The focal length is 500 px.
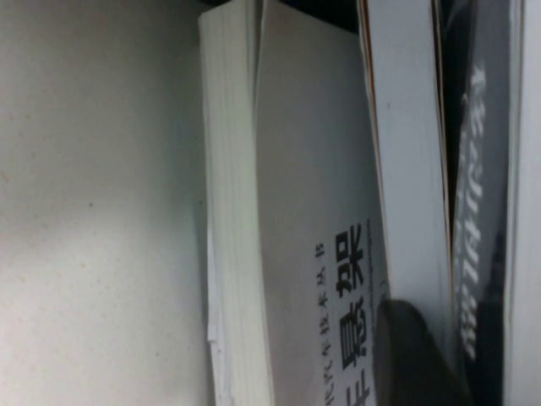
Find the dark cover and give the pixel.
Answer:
[477, 211]

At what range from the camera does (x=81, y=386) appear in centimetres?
12.7

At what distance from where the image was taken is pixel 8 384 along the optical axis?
11.2cm

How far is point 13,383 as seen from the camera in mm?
113

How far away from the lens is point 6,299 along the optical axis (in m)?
0.113
